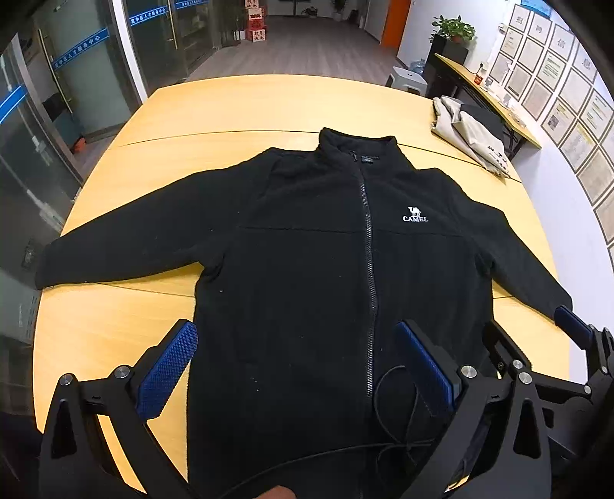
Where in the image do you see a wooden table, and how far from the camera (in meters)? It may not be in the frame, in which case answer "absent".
(238, 104), 0.530 m
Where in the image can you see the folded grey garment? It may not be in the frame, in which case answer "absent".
(468, 134)
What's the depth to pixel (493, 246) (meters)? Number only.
0.343
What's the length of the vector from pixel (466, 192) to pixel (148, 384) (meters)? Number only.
0.606
